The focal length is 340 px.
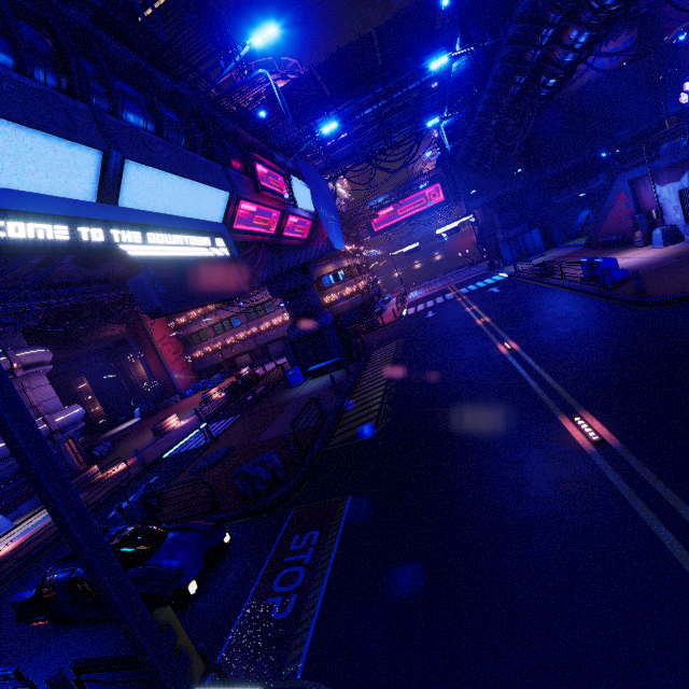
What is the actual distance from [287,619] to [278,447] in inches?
315

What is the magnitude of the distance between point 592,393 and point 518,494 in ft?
13.8

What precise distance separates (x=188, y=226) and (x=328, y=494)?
24.8 ft

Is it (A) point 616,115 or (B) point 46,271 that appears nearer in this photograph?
(B) point 46,271

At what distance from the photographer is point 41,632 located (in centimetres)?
891

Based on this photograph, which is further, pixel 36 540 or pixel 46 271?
pixel 36 540

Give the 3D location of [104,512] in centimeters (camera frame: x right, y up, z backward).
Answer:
(-1078, -758, -1551)

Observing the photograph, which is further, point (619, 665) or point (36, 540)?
point (36, 540)

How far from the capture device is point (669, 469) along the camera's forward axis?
19.8 ft

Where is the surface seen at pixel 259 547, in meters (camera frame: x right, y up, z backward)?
(-2.11, -5.07, -8.61)

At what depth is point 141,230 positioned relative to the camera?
531 cm

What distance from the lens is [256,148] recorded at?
15.4 m

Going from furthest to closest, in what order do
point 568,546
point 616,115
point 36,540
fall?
1. point 616,115
2. point 36,540
3. point 568,546

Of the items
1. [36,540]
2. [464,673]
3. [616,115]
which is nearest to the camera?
[464,673]

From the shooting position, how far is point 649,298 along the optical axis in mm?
13203

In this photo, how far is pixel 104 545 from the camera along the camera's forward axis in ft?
11.1

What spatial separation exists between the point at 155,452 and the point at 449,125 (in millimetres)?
29602

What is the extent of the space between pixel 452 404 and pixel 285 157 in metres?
15.6

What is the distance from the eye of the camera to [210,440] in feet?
62.6

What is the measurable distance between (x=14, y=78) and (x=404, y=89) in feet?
90.8

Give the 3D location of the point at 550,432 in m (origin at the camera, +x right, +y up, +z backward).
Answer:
(4.98, -2.12, -8.32)

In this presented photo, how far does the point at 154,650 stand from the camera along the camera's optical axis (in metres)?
3.47

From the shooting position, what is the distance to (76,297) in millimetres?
18969
